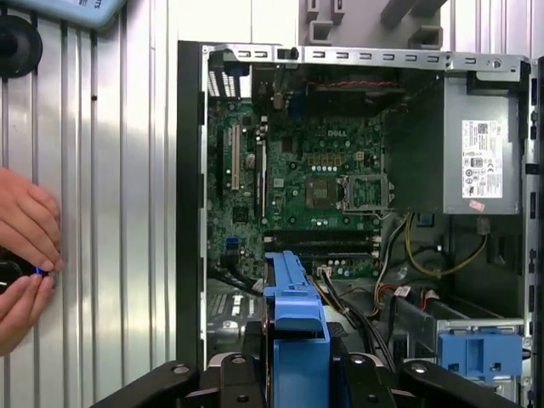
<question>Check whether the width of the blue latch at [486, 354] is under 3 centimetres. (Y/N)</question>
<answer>N</answer>
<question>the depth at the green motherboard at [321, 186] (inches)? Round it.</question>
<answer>18 inches</answer>
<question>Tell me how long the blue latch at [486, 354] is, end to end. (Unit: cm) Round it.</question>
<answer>8 centimetres</answer>
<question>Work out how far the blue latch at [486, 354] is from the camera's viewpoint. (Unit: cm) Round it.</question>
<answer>32 centimetres</answer>
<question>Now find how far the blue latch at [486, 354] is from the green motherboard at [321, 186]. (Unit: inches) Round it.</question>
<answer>10 inches</answer>
